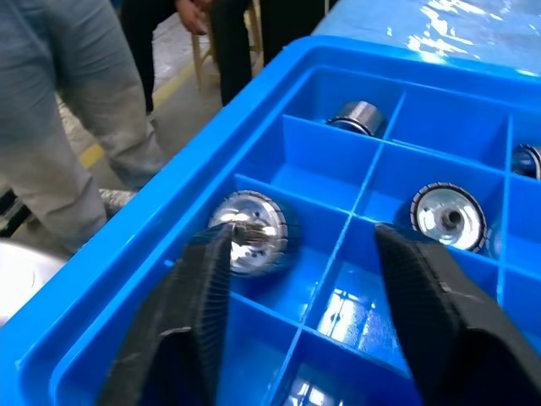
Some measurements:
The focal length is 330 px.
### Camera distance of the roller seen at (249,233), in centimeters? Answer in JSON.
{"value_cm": 13.4}

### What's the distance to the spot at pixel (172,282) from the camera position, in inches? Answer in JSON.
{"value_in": 2.9}

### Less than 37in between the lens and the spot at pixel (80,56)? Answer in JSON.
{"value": true}

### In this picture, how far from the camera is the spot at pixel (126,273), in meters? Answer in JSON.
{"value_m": 0.104}

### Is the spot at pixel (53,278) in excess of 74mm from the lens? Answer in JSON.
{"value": true}

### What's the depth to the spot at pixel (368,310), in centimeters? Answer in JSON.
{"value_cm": 13.9}

